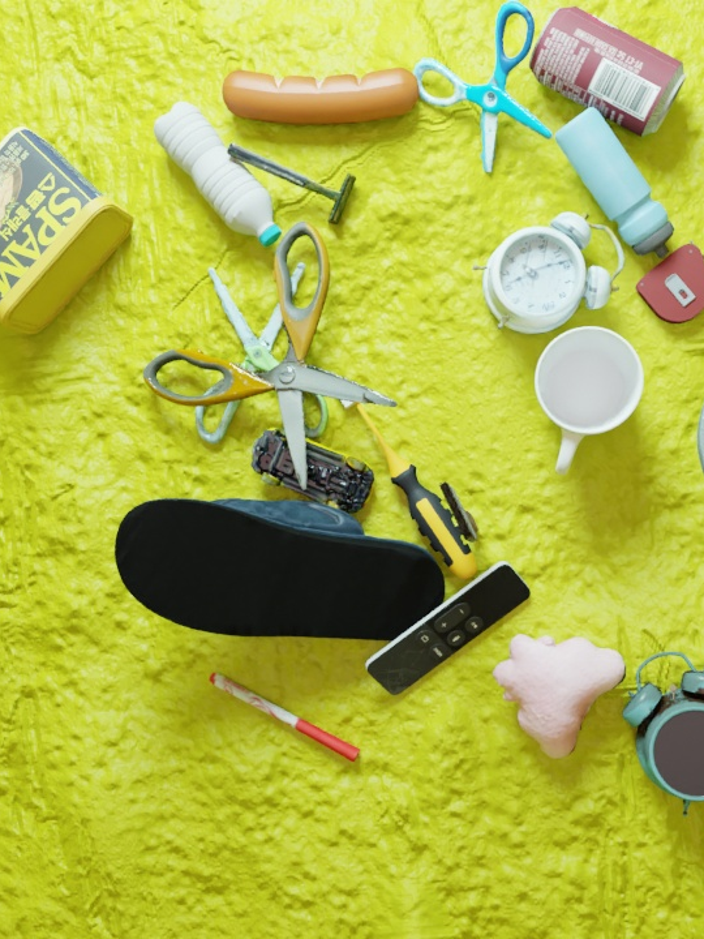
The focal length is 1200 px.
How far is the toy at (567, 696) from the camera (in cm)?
96.4
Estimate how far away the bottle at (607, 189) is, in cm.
95.2
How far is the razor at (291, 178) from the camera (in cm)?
98.5
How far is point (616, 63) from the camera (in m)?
0.92
